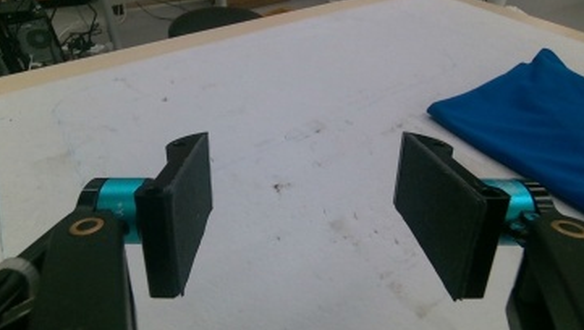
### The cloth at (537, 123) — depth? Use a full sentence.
Along the camera's viewing axis, the cloth at (537, 123) is 12.9 in out.

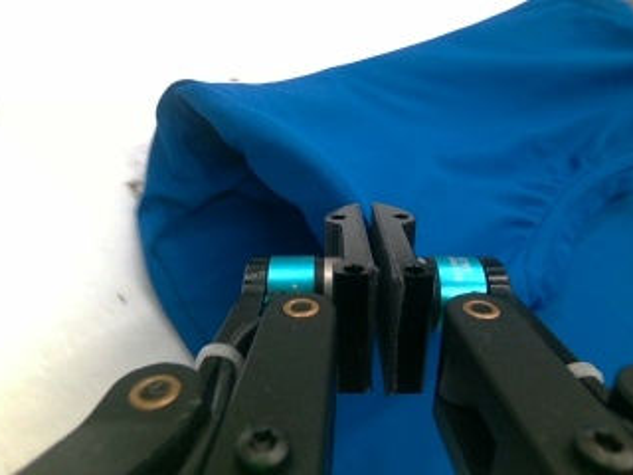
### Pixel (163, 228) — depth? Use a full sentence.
Along the camera's viewing axis, pixel (163, 228) is 6.0 in out.

